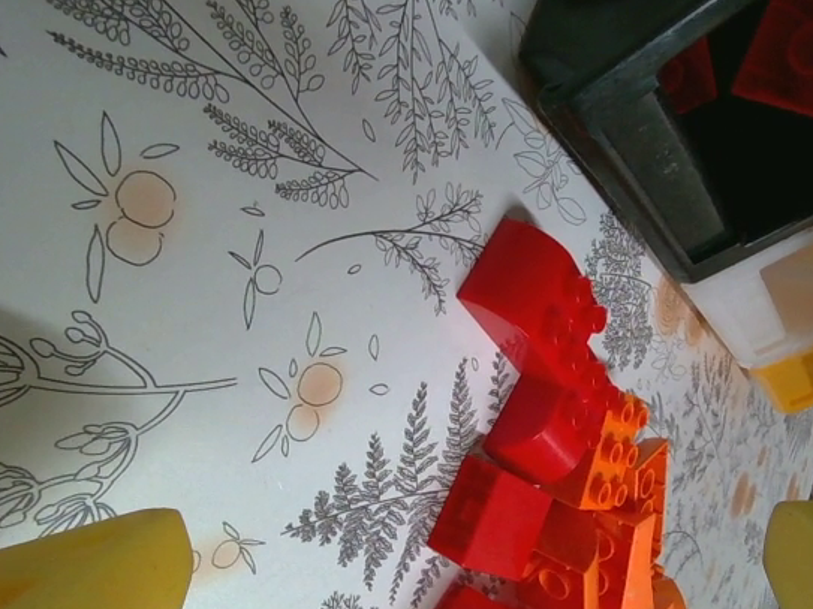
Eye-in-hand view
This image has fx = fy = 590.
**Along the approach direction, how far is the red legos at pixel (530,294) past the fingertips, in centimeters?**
9.1

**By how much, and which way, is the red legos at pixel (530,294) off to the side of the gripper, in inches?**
0.7 right

